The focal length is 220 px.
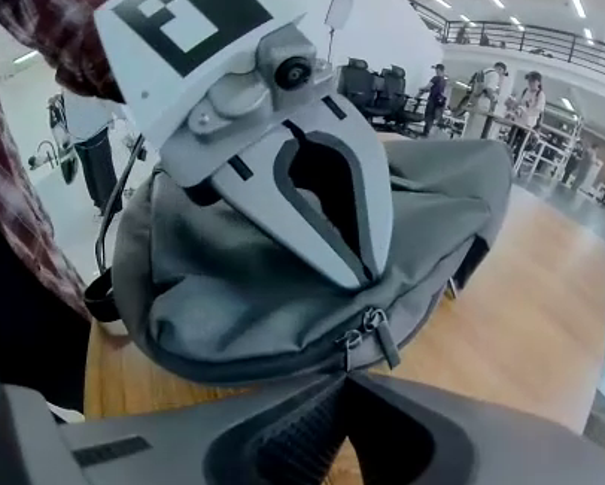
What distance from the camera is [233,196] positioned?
0.117 m

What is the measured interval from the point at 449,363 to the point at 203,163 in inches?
8.63

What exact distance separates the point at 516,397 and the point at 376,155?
0.210 meters

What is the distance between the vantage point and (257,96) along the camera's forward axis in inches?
4.12

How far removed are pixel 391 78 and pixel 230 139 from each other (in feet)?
13.944

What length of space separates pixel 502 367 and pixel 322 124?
0.231 meters

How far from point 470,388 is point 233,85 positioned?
0.250 m

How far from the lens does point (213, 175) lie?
115 millimetres

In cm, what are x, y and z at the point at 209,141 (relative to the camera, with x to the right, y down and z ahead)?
(-5.0, -5.3, 11.4)

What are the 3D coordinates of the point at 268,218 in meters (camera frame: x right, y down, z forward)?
(-0.017, -0.012, 0.119)

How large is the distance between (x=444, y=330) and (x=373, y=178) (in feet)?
0.501

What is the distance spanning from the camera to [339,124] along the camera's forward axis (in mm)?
124

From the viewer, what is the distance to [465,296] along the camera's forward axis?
19.9 centimetres

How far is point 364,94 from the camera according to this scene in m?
3.158

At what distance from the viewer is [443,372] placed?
0.442 ft

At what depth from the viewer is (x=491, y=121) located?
2.160 metres

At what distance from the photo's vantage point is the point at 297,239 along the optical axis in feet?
0.392

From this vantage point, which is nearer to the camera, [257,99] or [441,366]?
[257,99]

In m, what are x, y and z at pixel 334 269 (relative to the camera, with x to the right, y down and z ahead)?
(0.017, 0.015, 0.121)

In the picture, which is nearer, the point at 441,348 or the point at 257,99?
the point at 257,99
